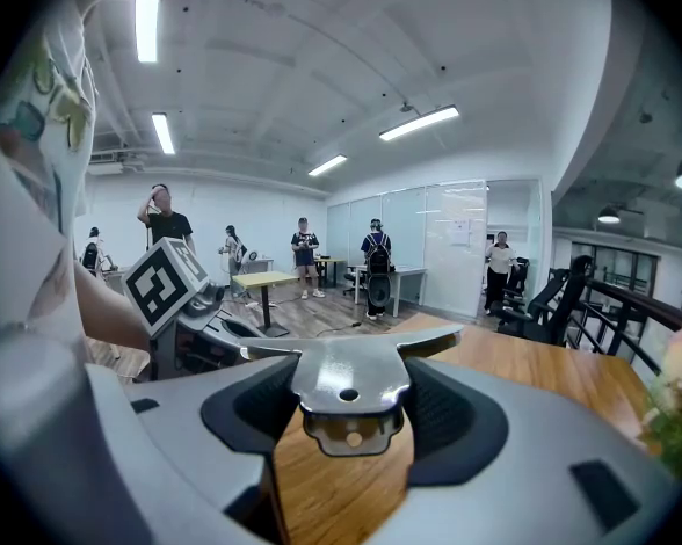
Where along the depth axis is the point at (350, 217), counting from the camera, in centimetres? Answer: Roughly 459.1 centimetres.
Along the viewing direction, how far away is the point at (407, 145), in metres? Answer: Roughly 3.033 metres.
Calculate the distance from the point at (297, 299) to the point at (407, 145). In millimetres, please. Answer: Roughly 3996 millimetres.
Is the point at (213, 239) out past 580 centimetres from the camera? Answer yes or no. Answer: No.
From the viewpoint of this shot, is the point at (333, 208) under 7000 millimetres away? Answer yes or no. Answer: Yes.
